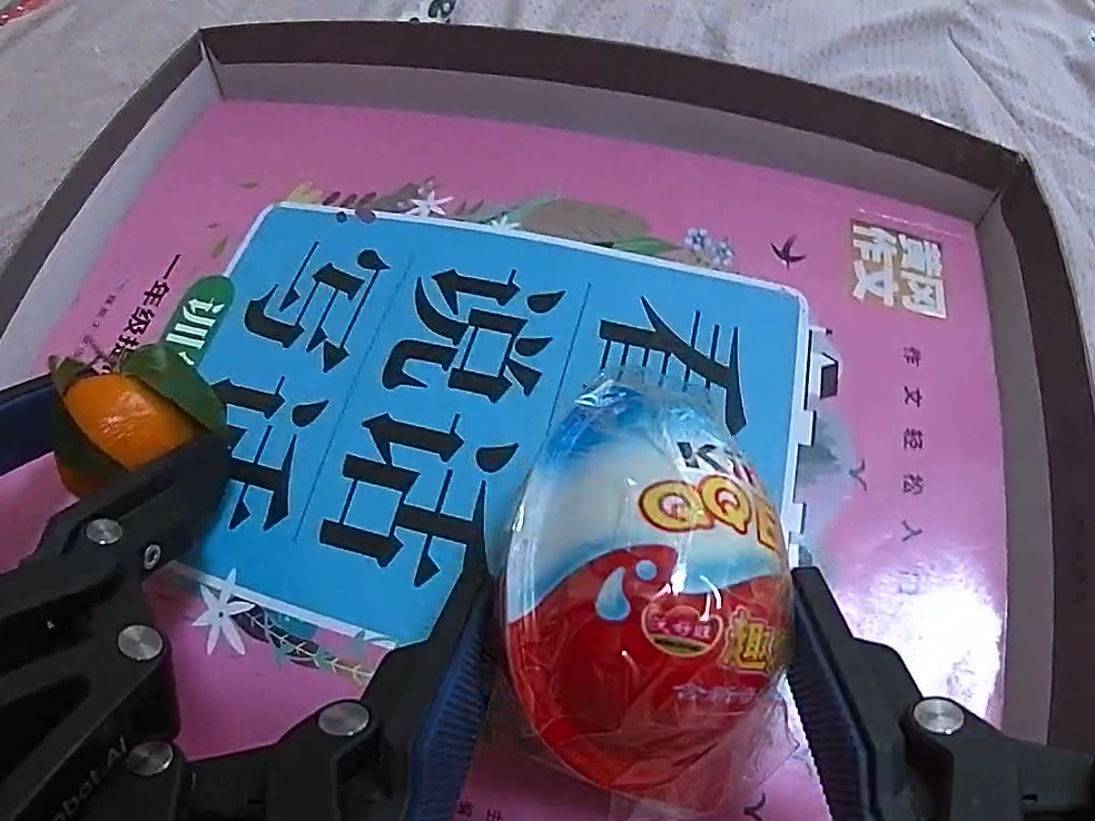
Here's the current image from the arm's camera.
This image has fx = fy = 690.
Getting the toy egg seen at x=647, y=583 to the small orange seen at x=127, y=422 means moving it which way on screen, right or left?
=> left
Is the toy egg seen at x=647, y=583 wider than a width of 20 mm?
=> yes
Image question: is the small orange seen at x=127, y=422 up or down from the toy egg seen at x=647, y=583?
=> up
